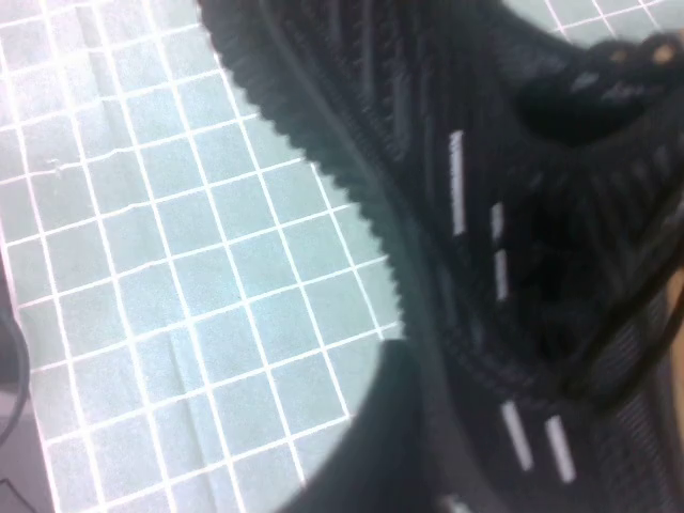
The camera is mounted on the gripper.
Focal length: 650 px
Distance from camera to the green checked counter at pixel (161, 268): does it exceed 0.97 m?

no

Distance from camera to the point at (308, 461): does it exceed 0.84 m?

no

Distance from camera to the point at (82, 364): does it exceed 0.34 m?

yes

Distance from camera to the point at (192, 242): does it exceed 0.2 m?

yes

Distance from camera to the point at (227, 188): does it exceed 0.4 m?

yes

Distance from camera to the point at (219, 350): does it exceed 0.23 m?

yes

